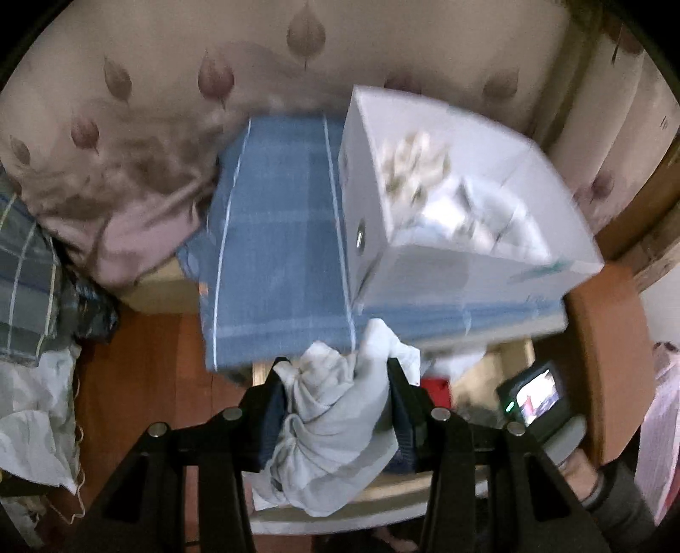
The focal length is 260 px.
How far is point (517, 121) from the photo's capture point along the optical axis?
0.293 metres

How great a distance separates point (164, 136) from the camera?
0.325 m

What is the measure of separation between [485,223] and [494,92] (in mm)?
217

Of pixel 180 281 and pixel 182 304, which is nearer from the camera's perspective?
pixel 180 281

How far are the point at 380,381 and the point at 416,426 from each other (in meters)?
0.029

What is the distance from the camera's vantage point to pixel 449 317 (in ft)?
0.845

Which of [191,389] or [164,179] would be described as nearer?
[164,179]

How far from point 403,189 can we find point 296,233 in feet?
0.404

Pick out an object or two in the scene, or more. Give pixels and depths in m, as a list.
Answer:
- crumpled pale-grey cotton garment (336, 430): 0.096 m

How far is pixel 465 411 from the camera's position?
1.164ft

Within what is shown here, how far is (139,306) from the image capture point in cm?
58.8

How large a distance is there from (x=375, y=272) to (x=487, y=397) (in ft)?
1.143

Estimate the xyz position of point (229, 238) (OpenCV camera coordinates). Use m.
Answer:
(-0.117, -0.058, 0.268)

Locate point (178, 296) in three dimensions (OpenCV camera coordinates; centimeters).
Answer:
(-38.4, 1.1, 55.6)

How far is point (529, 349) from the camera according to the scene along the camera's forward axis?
0.334 m

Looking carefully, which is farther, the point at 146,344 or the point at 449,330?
the point at 146,344

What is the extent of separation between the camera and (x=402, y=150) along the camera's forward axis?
0.247 metres

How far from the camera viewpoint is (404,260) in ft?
0.576
